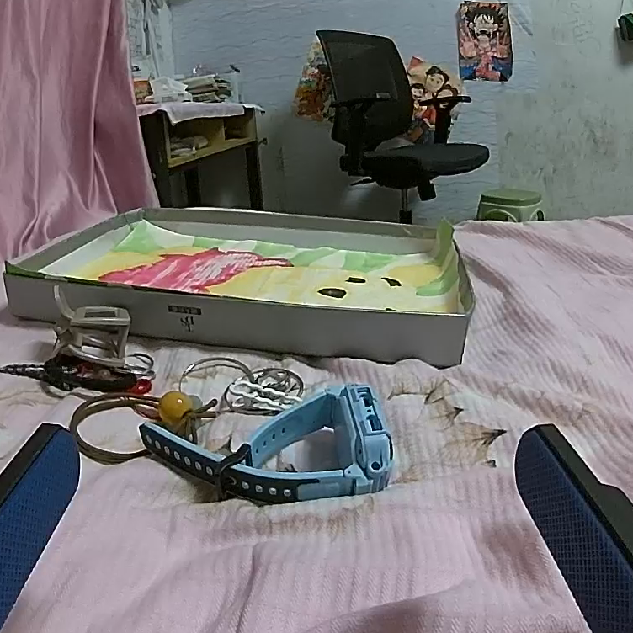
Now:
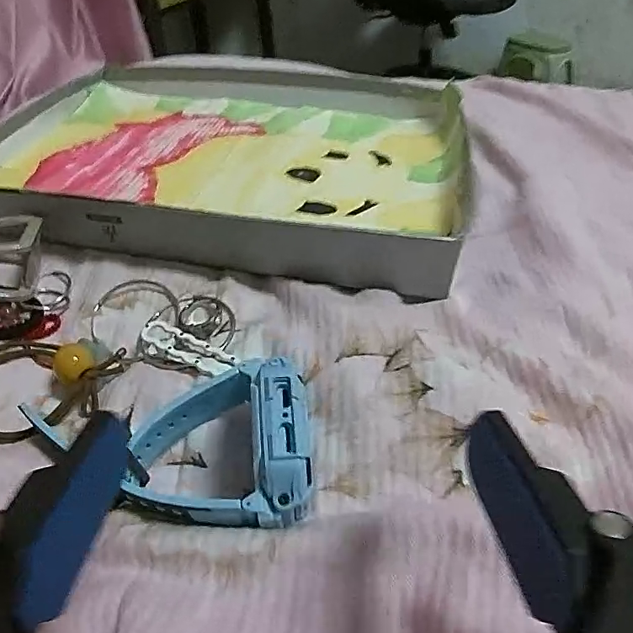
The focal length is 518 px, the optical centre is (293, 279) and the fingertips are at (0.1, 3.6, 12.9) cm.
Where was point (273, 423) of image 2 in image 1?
[361, 415]
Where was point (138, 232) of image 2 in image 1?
[209, 325]
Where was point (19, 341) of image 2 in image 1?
[120, 394]
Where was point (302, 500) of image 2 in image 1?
[388, 468]
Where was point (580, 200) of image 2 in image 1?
[557, 297]
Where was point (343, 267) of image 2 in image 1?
[379, 347]
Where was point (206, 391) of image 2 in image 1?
[297, 411]
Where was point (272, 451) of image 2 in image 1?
[364, 430]
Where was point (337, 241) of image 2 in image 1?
[374, 322]
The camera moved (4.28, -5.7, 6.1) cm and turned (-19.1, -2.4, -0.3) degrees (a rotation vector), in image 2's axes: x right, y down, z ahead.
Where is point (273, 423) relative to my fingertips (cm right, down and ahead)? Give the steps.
Same point in image 1: (361, 415)
Lens distortion: small
With the camera's turn undone = (361, 415) rotated by (19.1, 2.4, 0.3) degrees = (381, 240)
Disparity in y = 240 − 423 = -183 px
Pixels from centre = 240 − 279 = -39 px
Depth = (focal length × move down − pixels from centre × move ahead) ÷ disparity = (518 × (-5.7) − (-39) × 6.1) ÷ (-183) = (-2952.6 − (-237.9)) ÷ (-183) = -2714.7 ÷ (-183) = 14.8 cm
Right of the camera = (x − centre x) × depth ÷ focal length = (273 − 293) × 14.8 ÷ 518 = -0.6 cm
Down from the camera = (y − centre y) × depth ÷ focal length = (423 − 279) × 14.8 ÷ 518 = 4.1 cm
Offset = (right, down, depth) − fingertips = (-0.6, 4.1, 14.8) − (0.1, 3.6, 12.9) = (-0.7, 0.5, 1.9) cm
Would closing now pinch that exact spot? no
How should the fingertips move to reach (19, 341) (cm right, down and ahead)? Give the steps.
Same point in image 1: (120, 394)
Lens distortion: too large to triangulate
Estimated depth ≈ 21.4 cm
Right of the camera ≈ -12.6 cm
Down from the camera ≈ 2.8 cm
Offset = (right, down, depth) − fingertips = (-12.6, 2.8, 21.4) − (0.1, 3.6, 12.9) = (-12.7, -0.8, 8.5) cm
Would closing now pinch that exact spot? no
